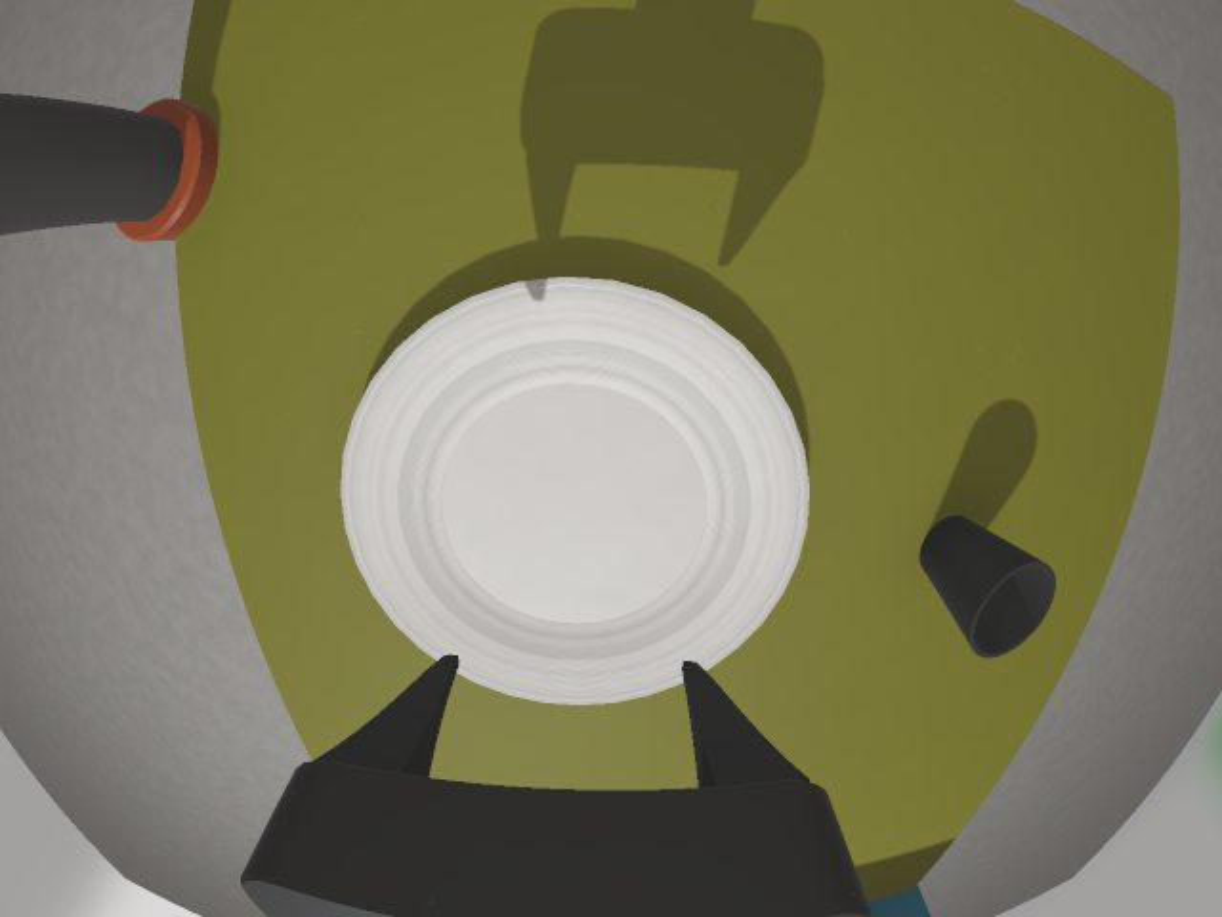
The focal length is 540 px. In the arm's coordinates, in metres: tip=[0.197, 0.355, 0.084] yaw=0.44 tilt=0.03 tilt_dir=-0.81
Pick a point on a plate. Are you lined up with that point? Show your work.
Plate: at (575, 490)
Where the gripper would land: (581, 497)
Offset right in the picture ~ -0.003 m
Offset up in the picture ~ 0.005 m
Picture right, in the arm's axes = (cos(yaw), sin(yaw)) = (cos(0.44), sin(0.44)) = (0.905, 0.426)
Picture up, in the arm's axes = (-sin(yaw), cos(yaw)) = (-0.426, 0.905)
Move = offset right * picture right + offset up * picture up = -0.003 * (0.905, 0.426) + 0.005 * (-0.426, 0.905) = (-0.005, 0.003) m
New position = tip + move = (0.197, 0.355) + (-0.005, 0.003) = (0.192, 0.358) m
Length of the move = sqrt((-0.005)**2 + 0.003**2) = 0.006 m
Lined up (within 0.02 m)? 0.006 < 0.02, so yes
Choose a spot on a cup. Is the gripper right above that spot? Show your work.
Cup: at (976, 574)
Where the gripper would land: (581, 497)
Offset right in the picture ~ 0.223 m
Offset up in the picture ~ -0.022 m
Picture right, in the arm's axes = (cos(yaw), sin(yaw)) = (cos(0.44), sin(0.44)) = (0.905, 0.426)
Picture up, in the arm's axes = (-sin(yaw), cos(yaw)) = (-0.426, 0.905)
Move = offset right * picture right + offset up * picture up = 0.223 * (0.905, 0.426) + (-0.022) * (-0.426, 0.905) = (0.211, 0.075) m
New position = tip + move = (0.197, 0.355) + (0.211, 0.075) = (0.408, 0.430) m
Length of the move = sqrt(0.211**2 + 0.075**2) = 0.224 m
Lined up (within 0.02 m)? 0.224 >= 0.02, so no
